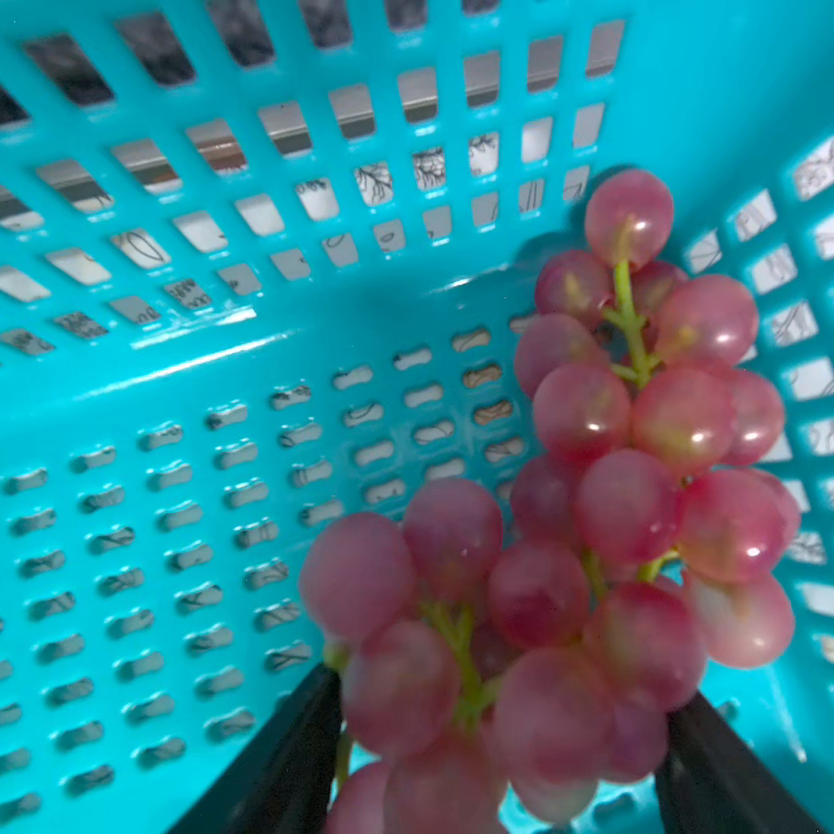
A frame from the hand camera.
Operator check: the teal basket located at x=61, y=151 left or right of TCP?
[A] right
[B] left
B
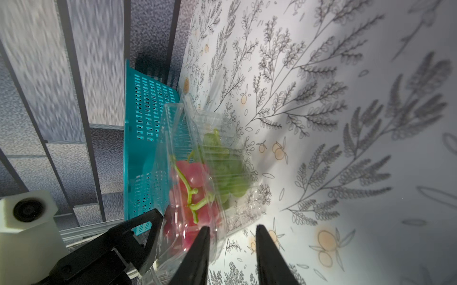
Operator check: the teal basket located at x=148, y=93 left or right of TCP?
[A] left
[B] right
A
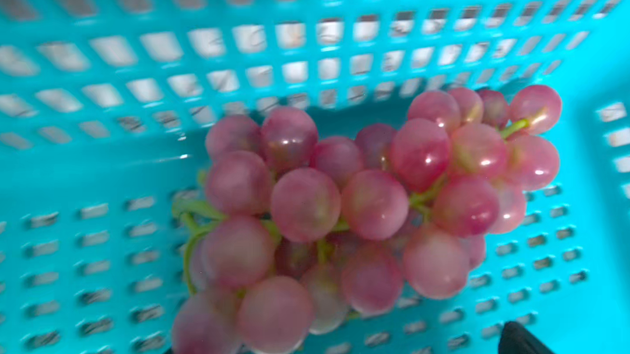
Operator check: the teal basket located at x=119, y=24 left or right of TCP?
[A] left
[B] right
A
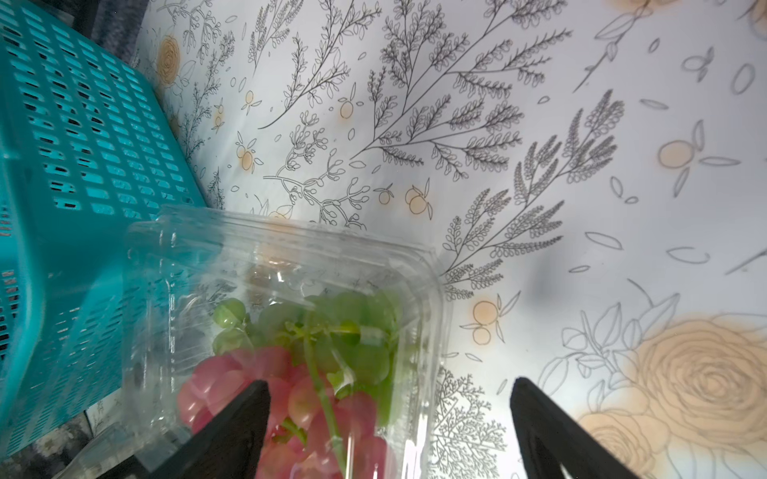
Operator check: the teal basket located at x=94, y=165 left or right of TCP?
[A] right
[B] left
B
